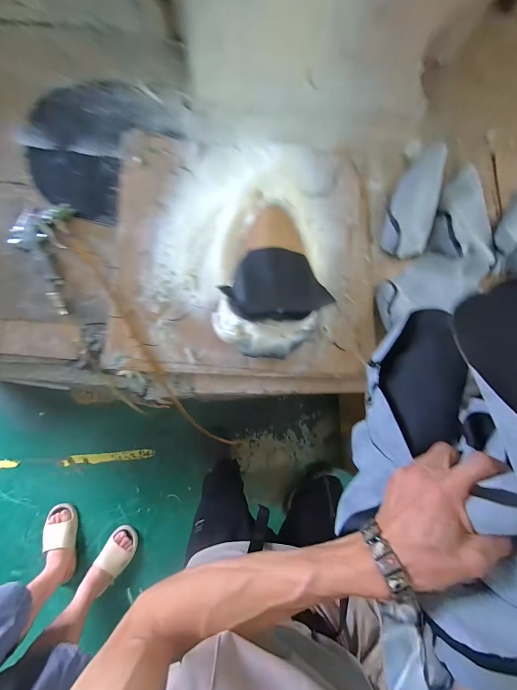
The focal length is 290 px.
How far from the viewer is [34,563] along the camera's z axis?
4.028ft

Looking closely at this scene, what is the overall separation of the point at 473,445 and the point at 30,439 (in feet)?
5.38

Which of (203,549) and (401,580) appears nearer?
(401,580)

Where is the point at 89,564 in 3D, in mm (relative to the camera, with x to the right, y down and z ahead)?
(-699, 909, 1213)

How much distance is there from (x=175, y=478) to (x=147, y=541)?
0.883 ft

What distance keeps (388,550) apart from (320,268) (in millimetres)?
552

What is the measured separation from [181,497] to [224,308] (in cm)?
106.3

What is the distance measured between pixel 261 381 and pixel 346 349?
0.21 metres

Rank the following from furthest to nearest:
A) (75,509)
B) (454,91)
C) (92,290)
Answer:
(75,509)
(454,91)
(92,290)

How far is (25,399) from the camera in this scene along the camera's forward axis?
4.221 feet

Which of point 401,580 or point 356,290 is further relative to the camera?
point 356,290

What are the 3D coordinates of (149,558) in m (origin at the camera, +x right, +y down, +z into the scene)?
(-0.463, 0.903, 1.238)

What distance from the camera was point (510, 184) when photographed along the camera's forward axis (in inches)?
33.85

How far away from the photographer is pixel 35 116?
0.66 meters

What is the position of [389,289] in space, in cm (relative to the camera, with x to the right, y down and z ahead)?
(30.2, -12.8, 67.4)

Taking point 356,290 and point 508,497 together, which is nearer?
point 508,497

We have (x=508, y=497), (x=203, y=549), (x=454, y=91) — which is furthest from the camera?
(x=454, y=91)

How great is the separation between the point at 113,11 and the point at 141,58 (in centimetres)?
9.0

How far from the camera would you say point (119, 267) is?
653 mm

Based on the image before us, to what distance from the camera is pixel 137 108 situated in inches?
26.84

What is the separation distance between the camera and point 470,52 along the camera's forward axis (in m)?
0.90

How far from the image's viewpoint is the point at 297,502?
4.280 ft

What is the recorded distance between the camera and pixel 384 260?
72.9 cm
